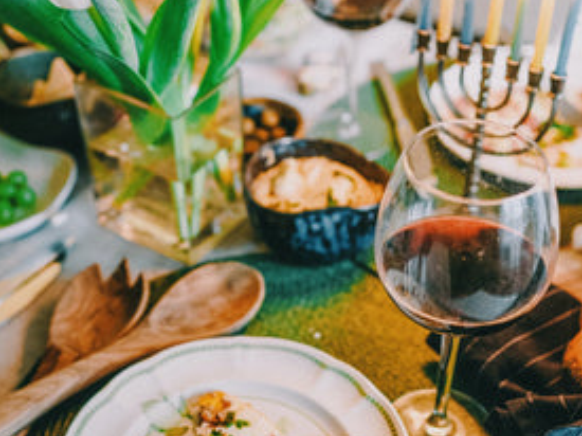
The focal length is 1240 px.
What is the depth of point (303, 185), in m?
0.944
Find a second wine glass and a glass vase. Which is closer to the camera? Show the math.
Second wine glass: at (462, 265), depth ≈ 71.4 cm
Glass vase: at (166, 168), depth ≈ 93.3 cm
Compare the depths: 71.4 < 93.3
Closer: second wine glass
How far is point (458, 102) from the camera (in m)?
1.085
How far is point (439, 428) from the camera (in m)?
0.809
